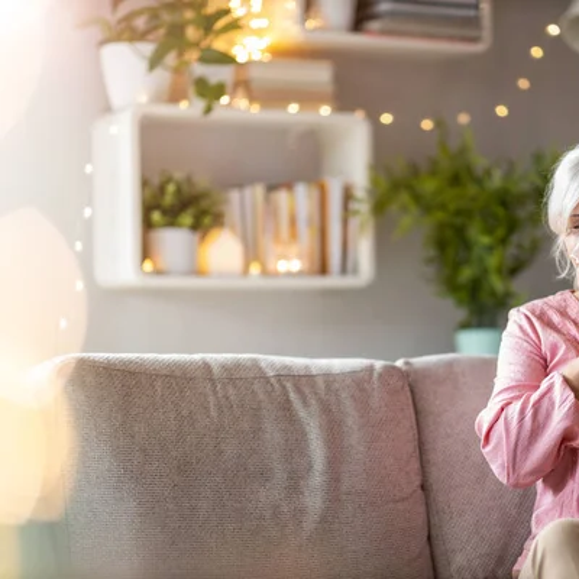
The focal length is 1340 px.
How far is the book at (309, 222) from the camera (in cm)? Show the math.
Edges: (306, 181), (310, 274)
True span ~ 24.3 cm
Apparent span = sqrt((310 - 306)**2 + (274 - 181)**2) = 93 px
Distance = focal length * true span / apparent span = 1340 * 24.3 / 93 = 350.1 cm
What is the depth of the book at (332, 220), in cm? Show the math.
Edges: (332, 177), (334, 274)
True span ~ 25.8 cm
Apparent span = sqrt((334 - 332)**2 + (274 - 177)**2) = 97 px
Distance = focal length * true span / apparent span = 1340 * 25.8 / 97 = 356.4 cm
